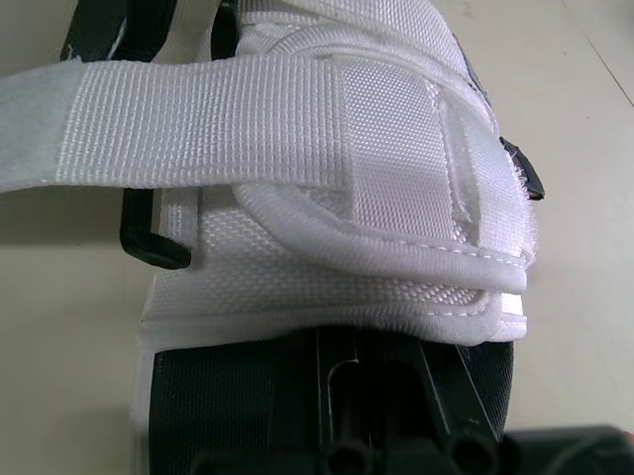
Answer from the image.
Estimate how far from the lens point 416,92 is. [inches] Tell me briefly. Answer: The camera is 3.2 inches from point 416,92.
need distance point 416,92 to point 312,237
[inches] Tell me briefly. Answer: My estimate is 1.7 inches.
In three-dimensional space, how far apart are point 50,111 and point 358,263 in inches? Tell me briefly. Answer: Roughly 2.2 inches.
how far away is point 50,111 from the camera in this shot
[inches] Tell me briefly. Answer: Approximately 2.5 inches.
